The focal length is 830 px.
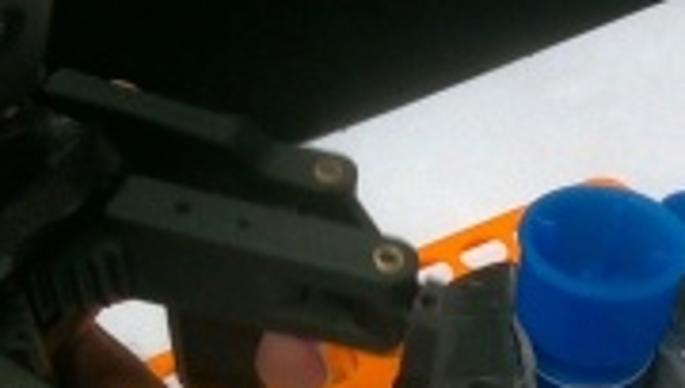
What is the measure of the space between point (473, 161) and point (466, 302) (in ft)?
1.175

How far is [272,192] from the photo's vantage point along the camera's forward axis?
14.9 centimetres

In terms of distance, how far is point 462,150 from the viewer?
1.457 feet

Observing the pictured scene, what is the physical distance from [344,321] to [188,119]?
0.045 m

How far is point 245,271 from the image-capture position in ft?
0.464

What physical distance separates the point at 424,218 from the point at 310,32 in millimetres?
667

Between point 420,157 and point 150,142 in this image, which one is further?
point 420,157

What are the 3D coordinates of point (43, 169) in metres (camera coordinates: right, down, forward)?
(-0.045, -0.003, 0.140)

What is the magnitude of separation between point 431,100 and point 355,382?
0.253 metres

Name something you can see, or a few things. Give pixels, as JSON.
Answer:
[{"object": "blue cap", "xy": [603, 283]}]

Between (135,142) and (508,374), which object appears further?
(135,142)

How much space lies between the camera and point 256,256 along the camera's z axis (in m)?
0.138

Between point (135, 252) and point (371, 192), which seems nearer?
point (135, 252)

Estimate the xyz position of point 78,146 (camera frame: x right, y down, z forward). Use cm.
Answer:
(-4.1, -0.7, 14.3)

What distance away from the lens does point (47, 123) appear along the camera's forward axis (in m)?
0.146

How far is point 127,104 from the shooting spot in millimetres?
154

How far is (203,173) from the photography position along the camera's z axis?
15.2 cm

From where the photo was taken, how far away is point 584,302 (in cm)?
6.5
